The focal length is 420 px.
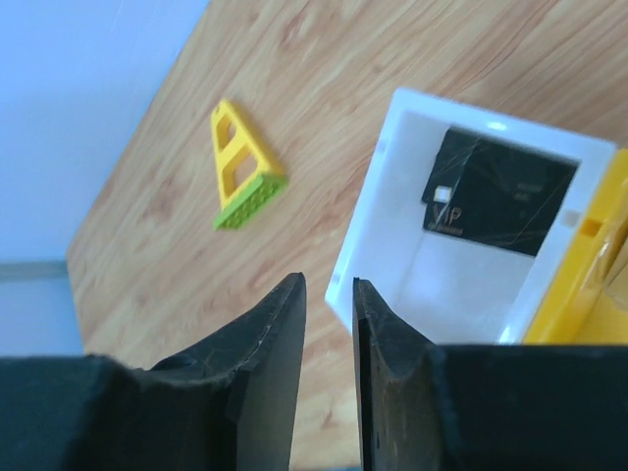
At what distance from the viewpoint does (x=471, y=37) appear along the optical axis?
288 millimetres

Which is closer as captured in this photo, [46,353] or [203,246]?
[203,246]

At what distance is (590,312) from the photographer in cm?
22.5

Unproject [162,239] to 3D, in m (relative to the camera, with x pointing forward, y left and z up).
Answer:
(0.617, 0.215, -0.006)

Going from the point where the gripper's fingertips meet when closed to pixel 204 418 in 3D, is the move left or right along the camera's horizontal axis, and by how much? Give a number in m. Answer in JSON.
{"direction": "left", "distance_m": 0.019}

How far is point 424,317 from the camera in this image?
0.31 m

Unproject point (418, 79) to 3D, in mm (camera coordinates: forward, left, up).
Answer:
(319, -81, 120)

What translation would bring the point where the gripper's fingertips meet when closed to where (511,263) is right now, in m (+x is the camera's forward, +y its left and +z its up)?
(0.118, -0.125, -0.001)

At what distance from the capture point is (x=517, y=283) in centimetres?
26.5

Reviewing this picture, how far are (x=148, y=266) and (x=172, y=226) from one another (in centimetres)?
9.4

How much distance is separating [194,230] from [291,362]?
45.1 centimetres

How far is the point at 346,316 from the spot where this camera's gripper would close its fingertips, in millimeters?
139

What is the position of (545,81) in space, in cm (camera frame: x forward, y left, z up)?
(25.4, -14.6, 9.7)

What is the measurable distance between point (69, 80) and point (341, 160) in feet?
1.36

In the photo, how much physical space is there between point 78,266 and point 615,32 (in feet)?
3.02

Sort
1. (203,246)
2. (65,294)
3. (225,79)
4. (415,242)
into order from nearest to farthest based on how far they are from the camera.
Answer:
(415,242) → (225,79) → (203,246) → (65,294)

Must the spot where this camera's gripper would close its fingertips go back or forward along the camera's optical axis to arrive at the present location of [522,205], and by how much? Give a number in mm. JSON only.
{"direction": "forward", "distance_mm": 88}

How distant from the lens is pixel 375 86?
1.143 feet

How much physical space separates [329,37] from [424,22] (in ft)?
0.33

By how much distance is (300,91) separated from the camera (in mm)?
412

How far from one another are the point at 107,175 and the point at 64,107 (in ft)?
0.57

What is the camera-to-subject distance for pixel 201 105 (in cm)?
54.1

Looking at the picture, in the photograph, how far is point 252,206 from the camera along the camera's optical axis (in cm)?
44.7

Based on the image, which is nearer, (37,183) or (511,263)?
(511,263)

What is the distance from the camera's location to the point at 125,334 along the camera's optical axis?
70.7cm

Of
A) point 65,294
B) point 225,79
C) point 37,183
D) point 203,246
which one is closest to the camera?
point 225,79

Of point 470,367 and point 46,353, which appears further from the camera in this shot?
point 46,353
